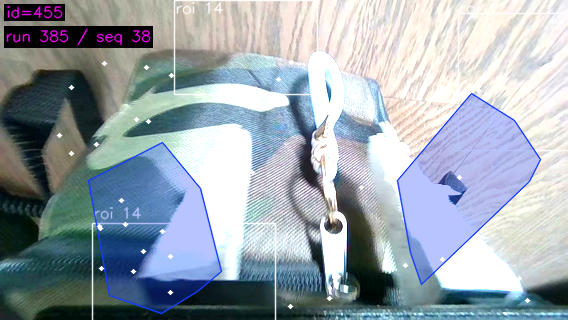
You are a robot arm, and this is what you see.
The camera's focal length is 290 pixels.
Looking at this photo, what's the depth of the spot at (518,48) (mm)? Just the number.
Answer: 205
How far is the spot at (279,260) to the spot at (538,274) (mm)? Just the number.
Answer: 561
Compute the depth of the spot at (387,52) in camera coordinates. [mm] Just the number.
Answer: 213
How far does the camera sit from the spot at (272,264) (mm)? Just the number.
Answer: 105
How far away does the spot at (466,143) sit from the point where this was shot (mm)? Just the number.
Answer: 269
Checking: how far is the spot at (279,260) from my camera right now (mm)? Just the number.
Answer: 106
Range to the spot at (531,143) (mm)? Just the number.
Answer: 265
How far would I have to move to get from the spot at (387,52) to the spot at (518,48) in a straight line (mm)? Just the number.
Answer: 94
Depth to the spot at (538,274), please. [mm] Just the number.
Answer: 455
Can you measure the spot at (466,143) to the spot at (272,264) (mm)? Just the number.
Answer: 249
